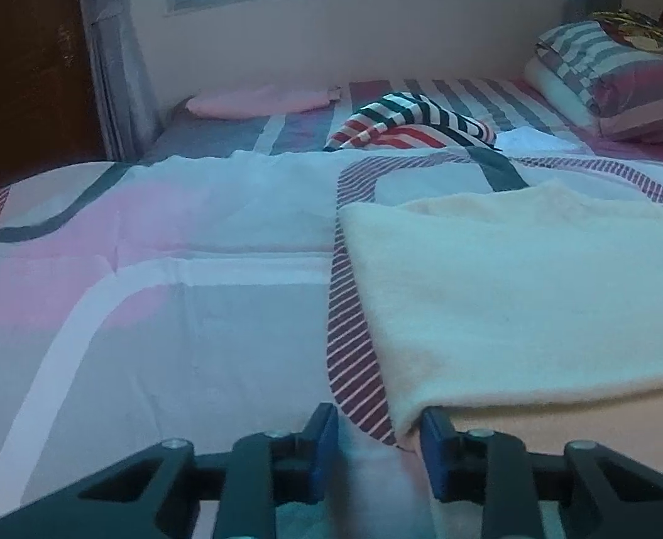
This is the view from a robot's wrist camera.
1. Is it more than 2.8 m from the camera to the point at (219, 72)? Return a boolean.
False
2. Is the bed cover located at (108, 286) more distant from the camera than 0.2 m? Return a boolean.
True
3. Q: distance between the cream cloth located at (549, 293) and the bed cover located at (108, 286) in m?
0.24
4. Range to the point at (144, 529) in m?
0.06
5. Estimate the distance from the camera to the point at (468, 453). Give it in m.
0.10
6. From where this photo was taken, how far away is the point at (107, 71) in m?
1.55
7. depth of the cream cloth located at (549, 293)
Give it in m.
0.21
